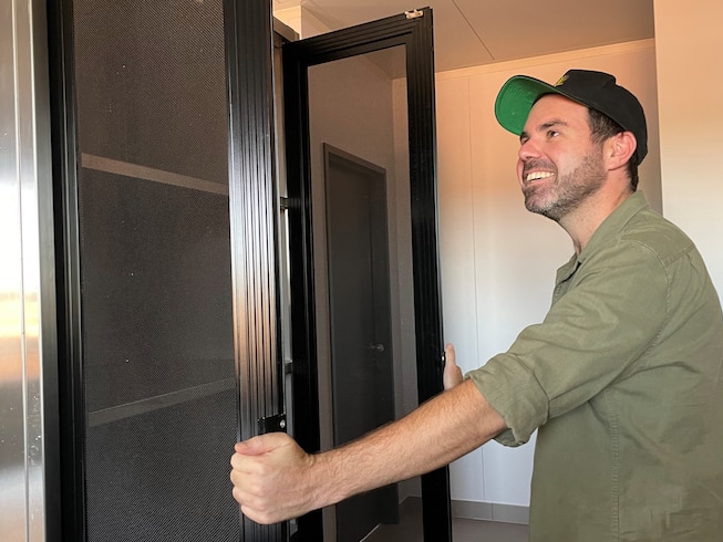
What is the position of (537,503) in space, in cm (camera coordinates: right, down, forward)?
(30, 40, 108)

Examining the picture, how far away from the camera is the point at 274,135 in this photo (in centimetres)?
91

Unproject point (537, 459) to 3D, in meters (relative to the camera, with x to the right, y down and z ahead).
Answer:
(0.30, 0.32, 1.09)

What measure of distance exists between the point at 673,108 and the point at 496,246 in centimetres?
175

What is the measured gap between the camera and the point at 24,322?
1142 millimetres

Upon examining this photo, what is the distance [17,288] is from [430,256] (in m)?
1.31

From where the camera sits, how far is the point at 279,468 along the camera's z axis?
77 centimetres

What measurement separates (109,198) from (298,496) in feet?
2.11

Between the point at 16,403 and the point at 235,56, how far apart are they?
2.46 ft

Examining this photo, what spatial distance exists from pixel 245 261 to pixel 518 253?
3.07m

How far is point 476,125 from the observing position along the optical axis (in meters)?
3.88

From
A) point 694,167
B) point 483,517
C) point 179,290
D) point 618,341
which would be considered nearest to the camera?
point 618,341

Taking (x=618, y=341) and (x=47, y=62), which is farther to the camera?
(x=47, y=62)

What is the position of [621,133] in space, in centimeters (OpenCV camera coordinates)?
(46, -25, 114)

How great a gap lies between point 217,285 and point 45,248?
0.38m

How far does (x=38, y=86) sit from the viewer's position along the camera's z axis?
1.15m

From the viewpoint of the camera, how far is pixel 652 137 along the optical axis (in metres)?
3.43

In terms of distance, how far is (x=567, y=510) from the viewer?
3.35 ft

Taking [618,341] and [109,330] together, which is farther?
[109,330]

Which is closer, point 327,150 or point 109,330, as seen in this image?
point 109,330

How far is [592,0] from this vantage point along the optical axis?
2.94m

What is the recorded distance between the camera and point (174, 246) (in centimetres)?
105

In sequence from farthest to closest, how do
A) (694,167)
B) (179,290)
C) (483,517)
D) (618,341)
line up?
(483,517) → (694,167) → (179,290) → (618,341)
